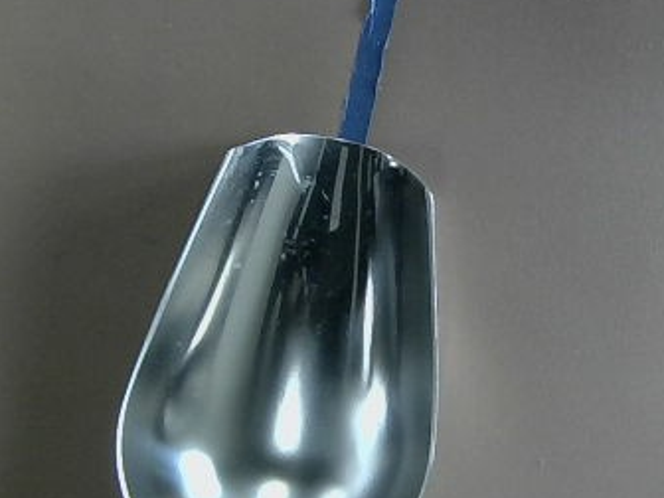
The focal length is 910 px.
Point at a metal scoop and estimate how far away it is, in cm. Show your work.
Pixel: (281, 404)
Edge pixels: (138, 363), (429, 460)
Apparent span = √((429 - 138)² + (460 - 363)²) = 307 px
True span ≈ 9.7 cm
Distance from the camera = focal length · true span / apparent span = 910 · 9.7 / 307 = 28.8 cm
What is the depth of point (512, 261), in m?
0.324
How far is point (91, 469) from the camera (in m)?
0.325
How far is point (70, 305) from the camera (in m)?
0.325
